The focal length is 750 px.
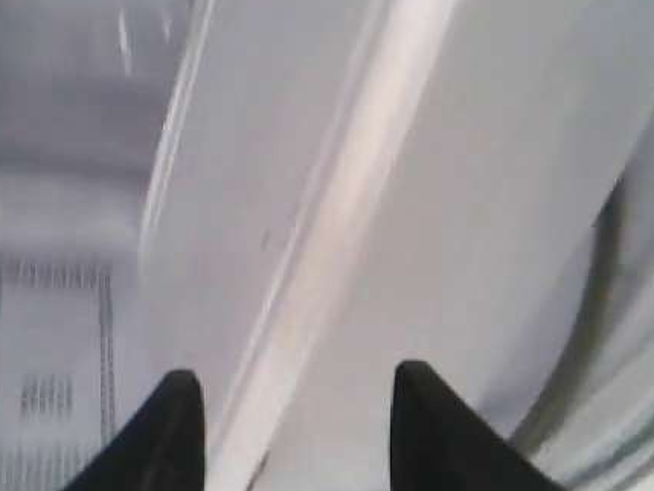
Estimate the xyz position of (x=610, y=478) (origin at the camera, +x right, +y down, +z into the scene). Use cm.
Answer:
(5.7, 4.7, 15.8)

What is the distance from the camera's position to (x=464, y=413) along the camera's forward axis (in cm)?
10.1

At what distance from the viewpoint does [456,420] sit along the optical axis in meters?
0.099

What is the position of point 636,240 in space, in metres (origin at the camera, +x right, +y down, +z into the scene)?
(0.064, -0.001, 0.160)

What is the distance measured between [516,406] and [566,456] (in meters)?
0.016

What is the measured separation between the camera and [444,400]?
104 mm

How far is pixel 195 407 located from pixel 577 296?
9.5 cm

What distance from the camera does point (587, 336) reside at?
0.167m

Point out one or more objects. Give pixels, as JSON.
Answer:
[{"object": "container", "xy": [418, 191]}]

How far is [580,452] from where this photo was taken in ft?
0.541

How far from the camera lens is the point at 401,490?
112 millimetres

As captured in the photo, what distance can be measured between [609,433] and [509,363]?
2.6 cm

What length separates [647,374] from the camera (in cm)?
15.3

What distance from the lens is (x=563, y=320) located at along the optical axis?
6.73 inches
